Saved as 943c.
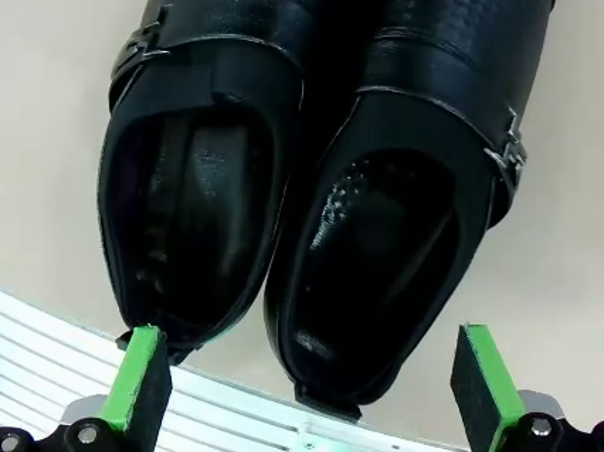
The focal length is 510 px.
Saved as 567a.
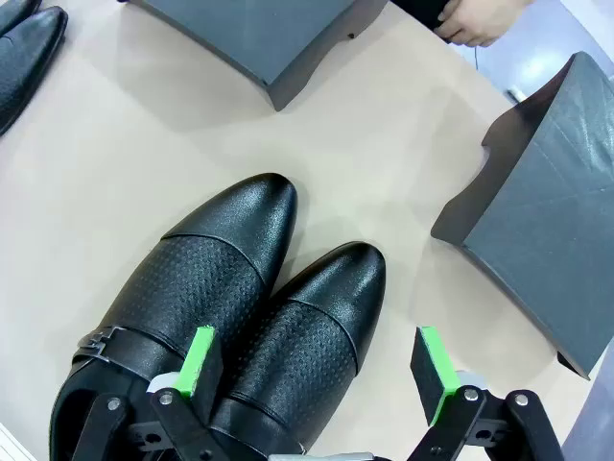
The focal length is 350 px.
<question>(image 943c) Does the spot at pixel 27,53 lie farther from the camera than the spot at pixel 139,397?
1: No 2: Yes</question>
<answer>2</answer>
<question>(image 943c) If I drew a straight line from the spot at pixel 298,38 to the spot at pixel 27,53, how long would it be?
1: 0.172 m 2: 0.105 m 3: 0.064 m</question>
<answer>1</answer>
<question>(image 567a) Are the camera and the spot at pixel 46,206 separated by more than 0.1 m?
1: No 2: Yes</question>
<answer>2</answer>
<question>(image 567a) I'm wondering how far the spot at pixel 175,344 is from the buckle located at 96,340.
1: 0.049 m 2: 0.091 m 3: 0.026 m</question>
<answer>1</answer>
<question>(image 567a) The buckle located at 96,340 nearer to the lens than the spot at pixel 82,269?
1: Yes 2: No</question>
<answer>1</answer>
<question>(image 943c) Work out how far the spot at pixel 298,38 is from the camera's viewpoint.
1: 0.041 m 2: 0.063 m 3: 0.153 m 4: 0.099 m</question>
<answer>3</answer>
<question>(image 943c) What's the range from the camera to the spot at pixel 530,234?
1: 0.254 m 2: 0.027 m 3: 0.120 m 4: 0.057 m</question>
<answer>1</answer>
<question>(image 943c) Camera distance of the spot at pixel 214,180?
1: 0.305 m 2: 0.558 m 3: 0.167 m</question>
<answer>3</answer>
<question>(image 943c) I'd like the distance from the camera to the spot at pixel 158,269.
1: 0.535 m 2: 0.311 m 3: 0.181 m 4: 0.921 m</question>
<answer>3</answer>
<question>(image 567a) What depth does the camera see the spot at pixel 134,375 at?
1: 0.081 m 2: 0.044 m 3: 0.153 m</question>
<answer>3</answer>
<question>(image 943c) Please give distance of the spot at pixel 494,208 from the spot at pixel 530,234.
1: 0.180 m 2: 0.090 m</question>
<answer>2</answer>
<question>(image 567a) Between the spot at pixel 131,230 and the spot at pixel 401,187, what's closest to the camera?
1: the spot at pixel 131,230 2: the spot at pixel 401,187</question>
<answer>1</answer>
